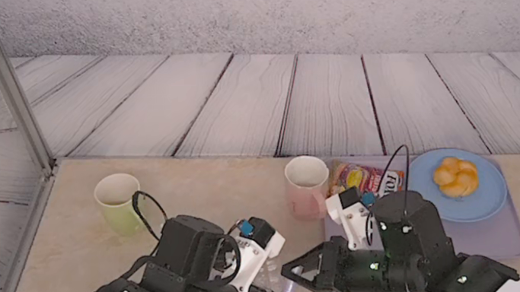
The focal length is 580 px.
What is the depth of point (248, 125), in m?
1.21
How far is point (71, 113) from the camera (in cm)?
118.4
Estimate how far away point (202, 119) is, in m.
1.19
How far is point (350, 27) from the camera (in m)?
1.04
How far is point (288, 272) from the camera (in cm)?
74.2
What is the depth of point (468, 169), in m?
1.17
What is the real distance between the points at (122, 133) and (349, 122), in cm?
48.1
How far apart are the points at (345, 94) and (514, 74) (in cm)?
32.6
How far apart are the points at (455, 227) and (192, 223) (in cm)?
67.0
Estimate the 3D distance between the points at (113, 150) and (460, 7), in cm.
76.5
